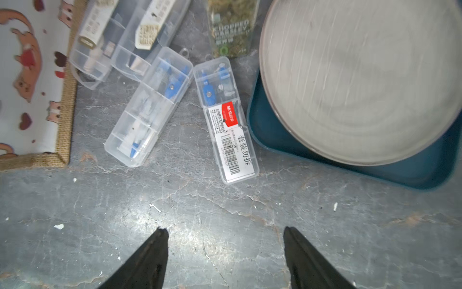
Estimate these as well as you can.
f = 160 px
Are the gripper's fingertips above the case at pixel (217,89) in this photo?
no

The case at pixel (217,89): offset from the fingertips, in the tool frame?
left by 1.1 centimetres, up by 5.9 centimetres and forward by 11.8 centimetres

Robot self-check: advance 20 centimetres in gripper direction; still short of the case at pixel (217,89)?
no

